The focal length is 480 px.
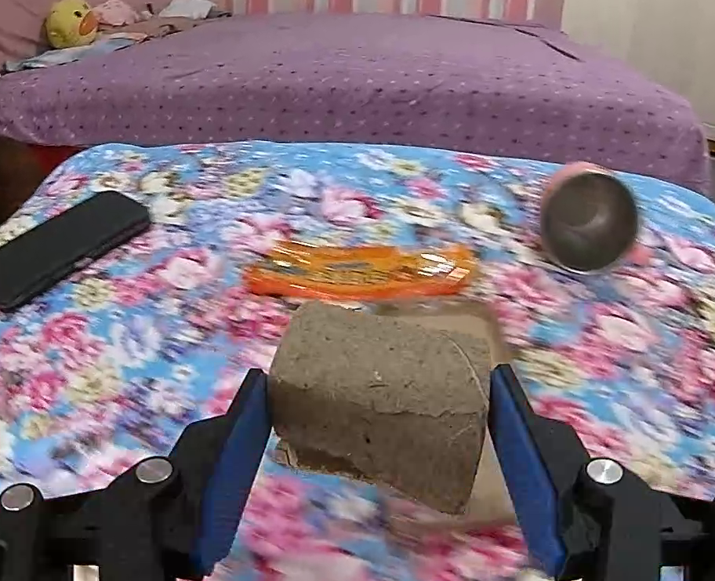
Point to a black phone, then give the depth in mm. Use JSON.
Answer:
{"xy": [64, 247], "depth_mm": 328}

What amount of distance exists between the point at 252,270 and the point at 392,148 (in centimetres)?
21.6

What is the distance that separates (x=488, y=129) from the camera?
96.3cm

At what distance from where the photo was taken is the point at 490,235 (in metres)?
0.363

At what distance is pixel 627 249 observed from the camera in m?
0.314

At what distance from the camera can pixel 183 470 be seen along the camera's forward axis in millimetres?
79

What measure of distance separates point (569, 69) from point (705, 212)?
0.855m

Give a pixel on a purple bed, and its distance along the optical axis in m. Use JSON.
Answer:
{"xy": [339, 82], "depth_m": 0.956}

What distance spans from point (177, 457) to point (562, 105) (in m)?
1.030

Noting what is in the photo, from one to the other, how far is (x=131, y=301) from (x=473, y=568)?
259 millimetres

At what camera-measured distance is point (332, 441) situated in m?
0.119

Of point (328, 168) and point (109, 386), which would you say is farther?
point (328, 168)

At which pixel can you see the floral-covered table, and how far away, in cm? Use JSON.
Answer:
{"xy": [64, 388], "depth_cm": 23.9}

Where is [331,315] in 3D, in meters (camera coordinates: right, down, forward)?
(-0.007, 0.007, 0.128)

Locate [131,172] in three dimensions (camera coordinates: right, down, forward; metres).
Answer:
(-0.233, -0.117, 0.448)

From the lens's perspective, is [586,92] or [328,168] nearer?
[328,168]

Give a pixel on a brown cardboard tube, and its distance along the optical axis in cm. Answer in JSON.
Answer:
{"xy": [386, 392], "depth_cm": 11.5}

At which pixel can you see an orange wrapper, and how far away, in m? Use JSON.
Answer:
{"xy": [366, 270], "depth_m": 0.332}

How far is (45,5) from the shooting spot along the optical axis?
141.2 centimetres

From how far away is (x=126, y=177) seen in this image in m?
0.441

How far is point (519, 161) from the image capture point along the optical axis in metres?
0.460

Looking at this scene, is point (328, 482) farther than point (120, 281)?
No
